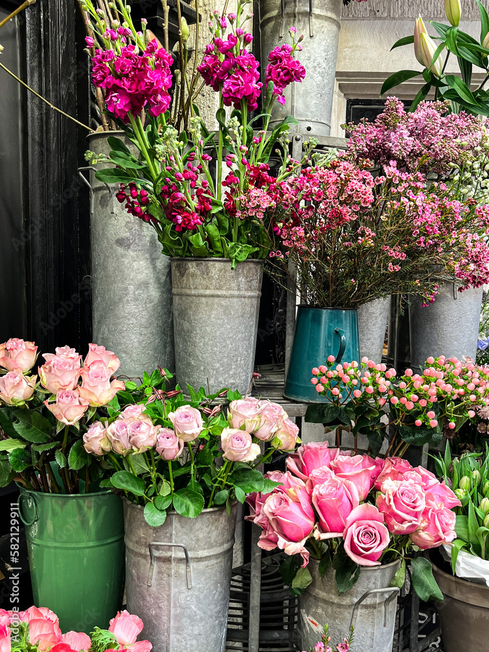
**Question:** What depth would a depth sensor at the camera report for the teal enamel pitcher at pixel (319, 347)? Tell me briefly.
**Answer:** I'd estimate 5.2 feet.

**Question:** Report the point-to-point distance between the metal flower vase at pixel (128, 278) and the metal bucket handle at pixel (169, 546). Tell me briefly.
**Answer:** Looks like 1.7 feet.

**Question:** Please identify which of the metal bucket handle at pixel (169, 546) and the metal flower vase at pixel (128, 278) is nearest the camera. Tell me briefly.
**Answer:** Pretty sure it's the metal bucket handle.

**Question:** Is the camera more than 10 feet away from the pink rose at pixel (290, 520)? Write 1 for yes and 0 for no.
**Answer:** 0

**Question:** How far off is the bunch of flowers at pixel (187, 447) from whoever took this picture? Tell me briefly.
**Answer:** Around 4.7 feet.

